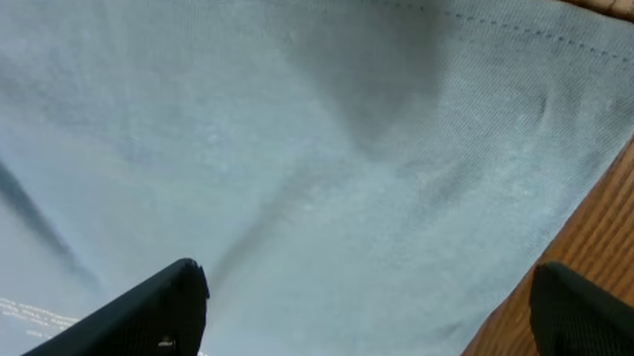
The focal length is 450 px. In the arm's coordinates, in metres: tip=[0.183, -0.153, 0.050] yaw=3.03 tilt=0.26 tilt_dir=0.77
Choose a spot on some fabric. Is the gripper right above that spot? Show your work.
Fabric: pixel (335, 125)
Where the gripper would land: (399, 119)
Error right in the image: about -0.021 m
Error up in the image: about -0.005 m
Image right, in the arm's axes = (cos(yaw), sin(yaw)) = (cos(3.03), sin(3.03)) = (-0.994, 0.111)
Image up, in the arm's axes = (-sin(yaw), cos(yaw)) = (-0.111, -0.994)
Move = error right * image right + error up * image up = -0.021 * (-0.994, 0.111) + (-0.005) * (-0.111, -0.994) = (0.021, 0.003) m
New position = tip + move = (0.183, -0.153) + (0.021, 0.003) = (0.204, -0.150) m
Length of the move = sqrt(0.021^2 + 0.003^2) = 0.021 m
Lined up (within 0.02 m)? 0.021 >= 0.02, so no
